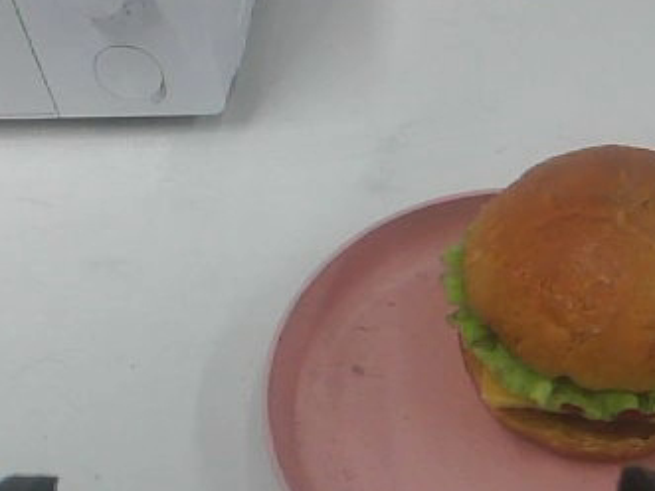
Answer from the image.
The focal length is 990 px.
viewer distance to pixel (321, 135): 52.9 centimeters.
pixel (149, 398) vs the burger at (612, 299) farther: Pixel (149, 398).
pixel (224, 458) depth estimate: 39.6 centimeters.
